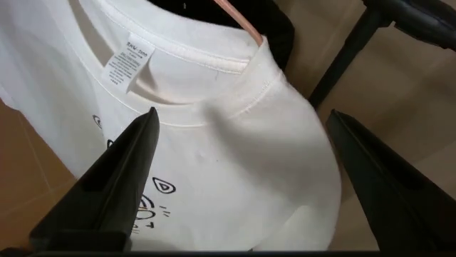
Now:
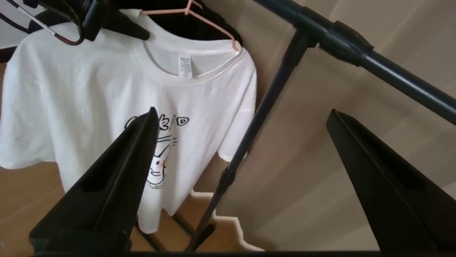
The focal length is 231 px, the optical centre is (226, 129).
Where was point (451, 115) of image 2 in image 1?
out of view
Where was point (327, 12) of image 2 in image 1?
out of view
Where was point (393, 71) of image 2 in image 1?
out of view
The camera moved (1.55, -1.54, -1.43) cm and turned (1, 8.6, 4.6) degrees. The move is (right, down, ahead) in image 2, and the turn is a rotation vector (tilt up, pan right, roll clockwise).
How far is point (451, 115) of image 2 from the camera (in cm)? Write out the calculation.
In image 1: out of view, so can't triangulate
Estimated depth: about 20.8 cm
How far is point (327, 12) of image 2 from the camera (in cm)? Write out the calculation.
In image 1: out of view, so can't triangulate
Estimated depth: about 46.5 cm
